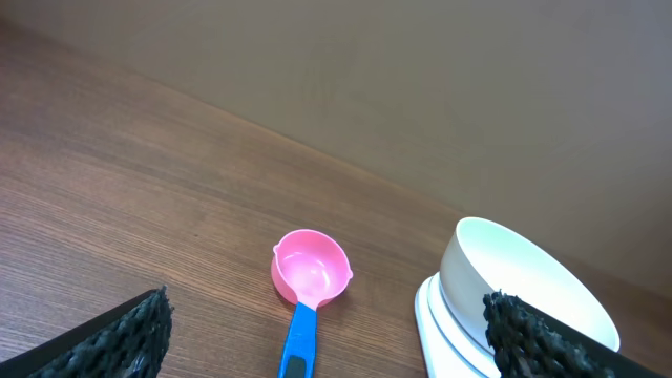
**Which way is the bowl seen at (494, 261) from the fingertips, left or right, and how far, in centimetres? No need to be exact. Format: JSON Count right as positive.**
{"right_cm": 19}

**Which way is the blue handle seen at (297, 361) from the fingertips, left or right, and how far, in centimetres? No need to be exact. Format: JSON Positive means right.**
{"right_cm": -3}

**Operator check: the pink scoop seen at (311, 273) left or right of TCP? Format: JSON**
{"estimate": "left"}

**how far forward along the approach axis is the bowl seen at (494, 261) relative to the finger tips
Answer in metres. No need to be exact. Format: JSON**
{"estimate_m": 0.26}

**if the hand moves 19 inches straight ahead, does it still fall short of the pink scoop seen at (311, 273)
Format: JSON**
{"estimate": false}

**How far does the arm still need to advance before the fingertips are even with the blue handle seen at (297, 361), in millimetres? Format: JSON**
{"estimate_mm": 98}

